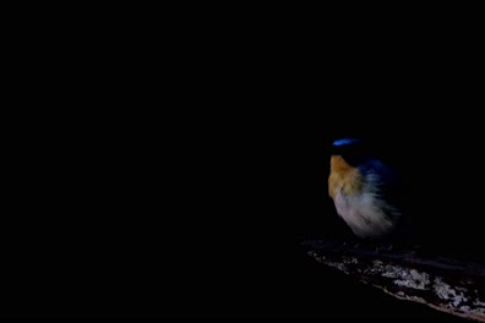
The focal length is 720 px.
Of the spot at pixel (468, 274) and the spot at pixel (372, 171), which has the smaller depth?
That's the spot at pixel (468, 274).
Of the bird seen at (364, 190) and the spot at pixel (457, 275), which has the smaller depth?
That's the spot at pixel (457, 275).
distance from camera to the spot at pixel (339, 157)?
Its depth is about 56.1cm.
how far apart the bird seen at (364, 190) and the spot at pixel (468, 274)
About 24.2cm apart.
I want to know how far the spot at pixel (339, 157) is from the spot at pixel (457, 275).
Best guess: 25.2cm.
